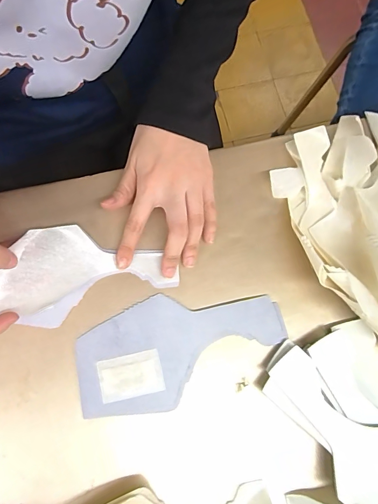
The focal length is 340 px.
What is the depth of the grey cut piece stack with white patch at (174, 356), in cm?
30.3
